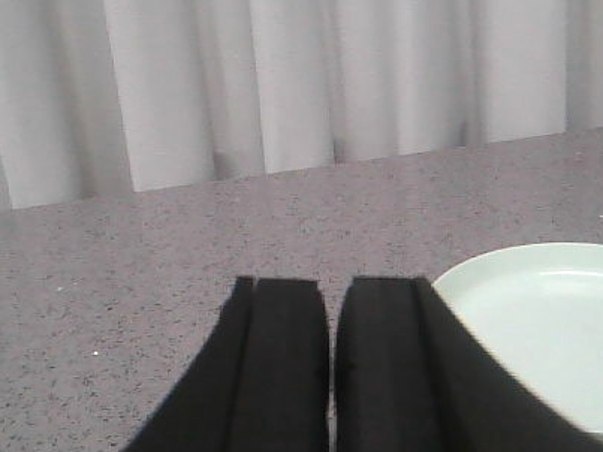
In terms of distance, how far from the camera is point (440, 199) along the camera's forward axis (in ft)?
2.07

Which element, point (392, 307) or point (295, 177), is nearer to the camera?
point (392, 307)

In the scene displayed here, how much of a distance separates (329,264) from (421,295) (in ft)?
1.45

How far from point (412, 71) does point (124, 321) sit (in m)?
0.37

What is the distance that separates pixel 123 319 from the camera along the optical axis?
513mm

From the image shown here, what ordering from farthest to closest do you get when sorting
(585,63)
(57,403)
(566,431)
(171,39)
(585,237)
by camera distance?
1. (585,63)
2. (171,39)
3. (585,237)
4. (57,403)
5. (566,431)

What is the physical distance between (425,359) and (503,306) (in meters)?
0.39

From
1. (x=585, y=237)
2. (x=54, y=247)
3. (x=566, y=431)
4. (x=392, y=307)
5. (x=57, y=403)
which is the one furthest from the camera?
(x=54, y=247)

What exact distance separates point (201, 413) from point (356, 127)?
705 mm

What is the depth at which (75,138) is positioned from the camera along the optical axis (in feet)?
2.40

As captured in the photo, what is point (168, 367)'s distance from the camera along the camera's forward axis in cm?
45.5

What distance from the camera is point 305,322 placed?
4.01 inches

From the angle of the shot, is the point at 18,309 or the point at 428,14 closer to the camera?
the point at 18,309

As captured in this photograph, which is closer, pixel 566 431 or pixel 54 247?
pixel 566 431

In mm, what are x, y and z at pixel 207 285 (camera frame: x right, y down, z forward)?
(-68, 42, 543)

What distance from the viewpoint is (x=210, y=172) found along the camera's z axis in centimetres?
75.5

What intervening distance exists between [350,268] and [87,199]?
1.035ft

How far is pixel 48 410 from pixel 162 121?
1.124ft

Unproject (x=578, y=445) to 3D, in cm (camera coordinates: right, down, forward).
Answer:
(2.7, 2.1, 7.2)

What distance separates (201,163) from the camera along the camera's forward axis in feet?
2.44

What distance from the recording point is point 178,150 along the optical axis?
0.73m

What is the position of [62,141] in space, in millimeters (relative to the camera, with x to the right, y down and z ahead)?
(-232, -83, 721)

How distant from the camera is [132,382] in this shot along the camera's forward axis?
0.45 m
